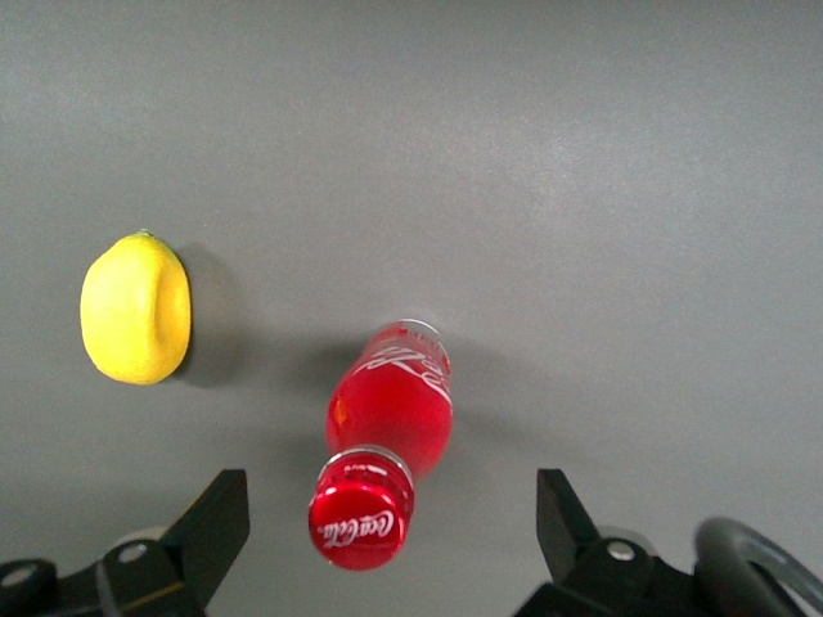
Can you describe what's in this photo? A yellow lemon and a red bottle with a Coca-Cola cap sit on a plain grey surface. The black jaws of a gripper show at the bottom left and bottom right, with a dark cable near the right one.
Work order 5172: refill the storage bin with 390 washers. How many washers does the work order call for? The work order calls for 390 washers.
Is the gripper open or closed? Open
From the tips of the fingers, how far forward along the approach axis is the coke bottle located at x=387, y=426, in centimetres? Approximately 0.6 cm.
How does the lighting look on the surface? Fairly dim, with soft shadows
